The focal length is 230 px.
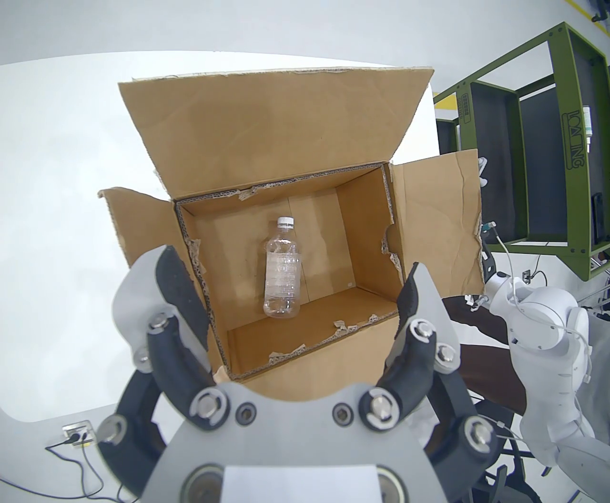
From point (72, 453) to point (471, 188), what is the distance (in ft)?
2.726

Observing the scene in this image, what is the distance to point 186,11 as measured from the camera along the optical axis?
2.931 feet

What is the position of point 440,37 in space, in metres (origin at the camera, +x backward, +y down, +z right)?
(-1.323, -1.381, 0.910)

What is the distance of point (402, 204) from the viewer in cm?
34.6

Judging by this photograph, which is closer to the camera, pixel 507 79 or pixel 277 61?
pixel 277 61

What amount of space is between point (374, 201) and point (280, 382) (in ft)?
1.014

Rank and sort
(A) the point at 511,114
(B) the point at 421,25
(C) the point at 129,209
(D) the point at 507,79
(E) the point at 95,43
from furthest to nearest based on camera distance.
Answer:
(D) the point at 507,79, (B) the point at 421,25, (A) the point at 511,114, (E) the point at 95,43, (C) the point at 129,209

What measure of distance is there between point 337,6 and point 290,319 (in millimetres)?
1601

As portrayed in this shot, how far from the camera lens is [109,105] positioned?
0.352 metres

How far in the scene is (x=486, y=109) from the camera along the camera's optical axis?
0.900 metres

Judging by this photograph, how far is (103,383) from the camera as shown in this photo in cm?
37.1

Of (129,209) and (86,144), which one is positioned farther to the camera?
(86,144)

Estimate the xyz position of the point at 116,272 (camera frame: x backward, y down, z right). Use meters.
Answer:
(-0.371, 0.031, -0.304)

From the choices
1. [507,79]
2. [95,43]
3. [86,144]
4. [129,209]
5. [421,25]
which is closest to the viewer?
[129,209]

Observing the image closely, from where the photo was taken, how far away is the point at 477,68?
143.9 cm

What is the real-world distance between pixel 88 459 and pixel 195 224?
503 millimetres

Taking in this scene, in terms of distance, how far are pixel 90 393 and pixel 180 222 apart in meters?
0.374

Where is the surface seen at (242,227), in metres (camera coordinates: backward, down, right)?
(-0.429, -0.050, -0.102)

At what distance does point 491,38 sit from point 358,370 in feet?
8.274

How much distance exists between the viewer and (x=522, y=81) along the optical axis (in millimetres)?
1517

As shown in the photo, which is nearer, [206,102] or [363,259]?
[206,102]

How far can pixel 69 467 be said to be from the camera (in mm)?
374

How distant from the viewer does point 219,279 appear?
422mm
